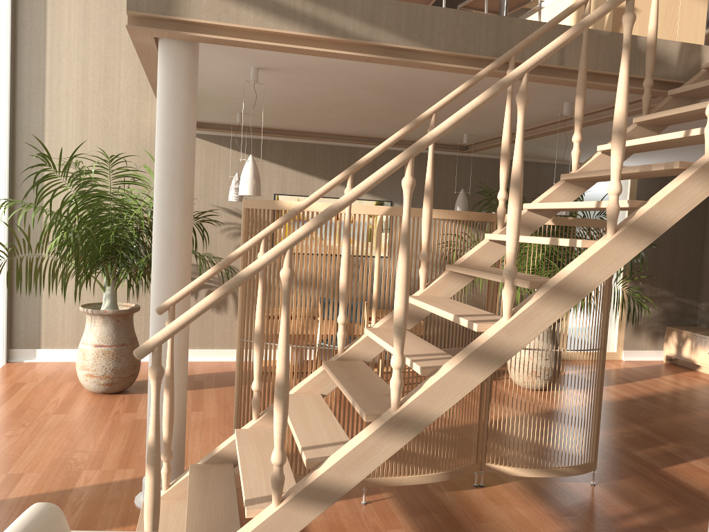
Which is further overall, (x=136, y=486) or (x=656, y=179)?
(x=656, y=179)

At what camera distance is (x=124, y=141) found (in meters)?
6.16

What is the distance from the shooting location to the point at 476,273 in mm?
2847

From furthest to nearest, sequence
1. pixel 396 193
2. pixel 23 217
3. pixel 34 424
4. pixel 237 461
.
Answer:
pixel 396 193
pixel 23 217
pixel 34 424
pixel 237 461

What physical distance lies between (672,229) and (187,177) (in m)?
6.72

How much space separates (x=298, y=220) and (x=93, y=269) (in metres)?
2.48

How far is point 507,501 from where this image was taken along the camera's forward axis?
351cm

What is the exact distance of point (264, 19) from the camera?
3028 millimetres

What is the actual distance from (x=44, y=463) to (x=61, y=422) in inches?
29.9

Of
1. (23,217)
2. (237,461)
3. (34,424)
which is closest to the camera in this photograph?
(237,461)

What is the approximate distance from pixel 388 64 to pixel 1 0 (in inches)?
166

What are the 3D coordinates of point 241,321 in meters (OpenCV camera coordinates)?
(-0.63, 0.31, 3.41)

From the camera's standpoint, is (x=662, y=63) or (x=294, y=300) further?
(x=662, y=63)

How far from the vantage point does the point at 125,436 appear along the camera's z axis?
4.22 meters

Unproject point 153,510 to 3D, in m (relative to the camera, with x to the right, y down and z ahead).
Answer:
(-0.67, 0.81, 2.05)

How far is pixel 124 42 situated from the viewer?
6.09 metres

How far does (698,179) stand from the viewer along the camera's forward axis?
2435mm

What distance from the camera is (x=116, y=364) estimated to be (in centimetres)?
504

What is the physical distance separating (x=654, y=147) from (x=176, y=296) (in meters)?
2.50

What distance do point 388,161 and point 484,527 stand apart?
4424mm

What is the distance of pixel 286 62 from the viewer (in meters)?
3.68

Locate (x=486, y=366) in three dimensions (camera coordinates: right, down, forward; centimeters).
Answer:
(49, 37, 228)

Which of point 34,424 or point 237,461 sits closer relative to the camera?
point 237,461
